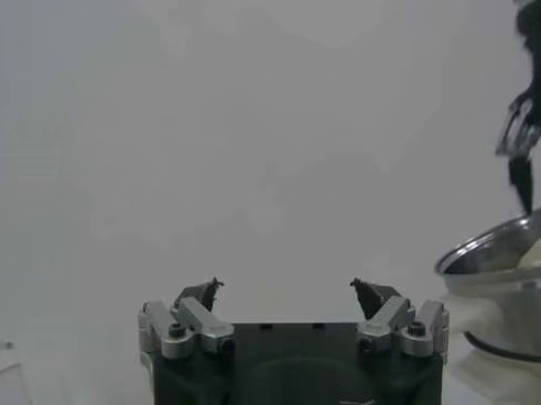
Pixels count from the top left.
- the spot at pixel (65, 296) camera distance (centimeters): 63
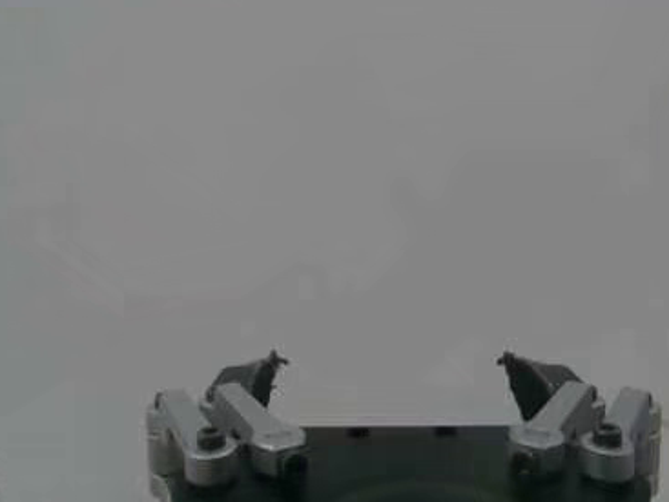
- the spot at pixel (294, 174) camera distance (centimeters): 65
